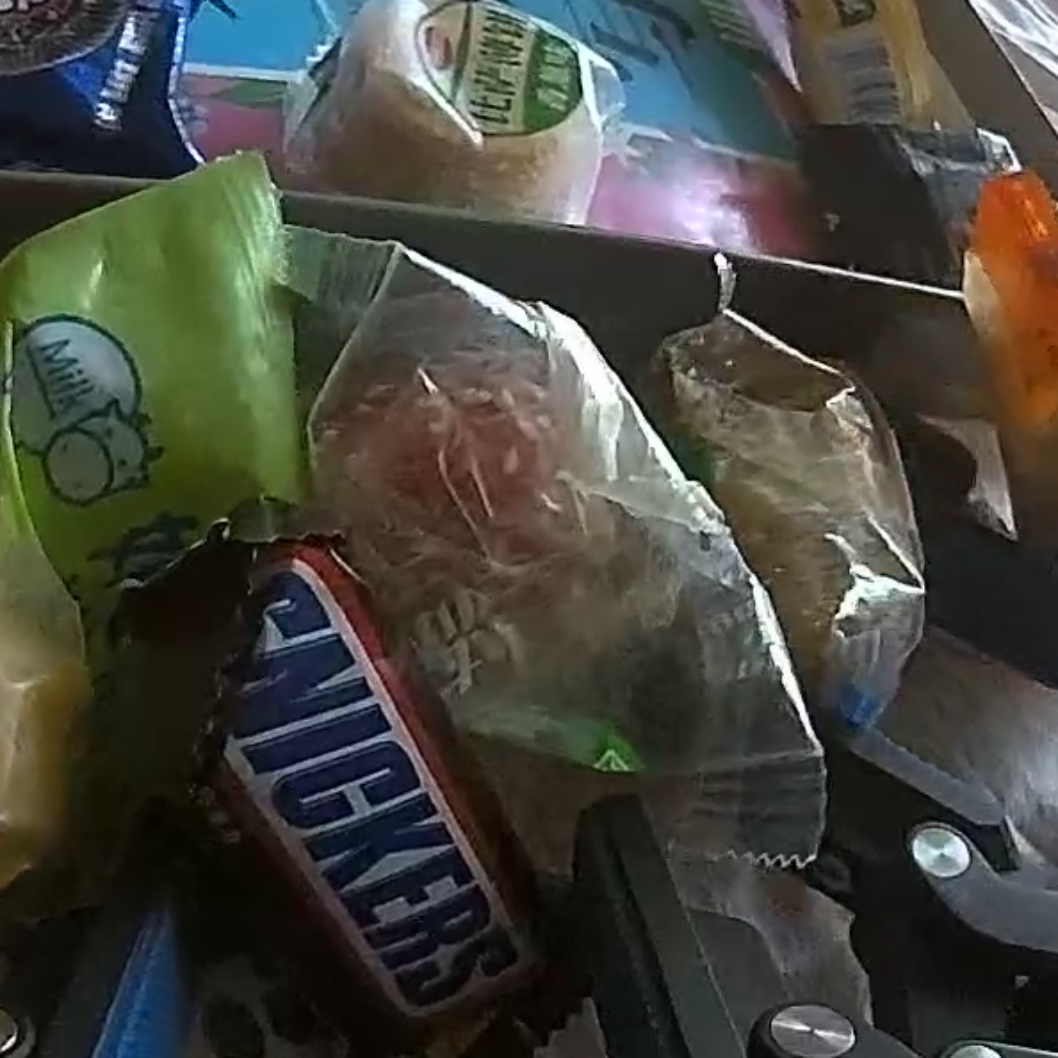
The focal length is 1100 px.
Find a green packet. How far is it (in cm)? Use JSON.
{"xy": [132, 344], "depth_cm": 10.1}
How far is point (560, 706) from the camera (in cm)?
10.5
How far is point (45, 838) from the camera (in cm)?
9.4
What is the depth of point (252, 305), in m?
0.104
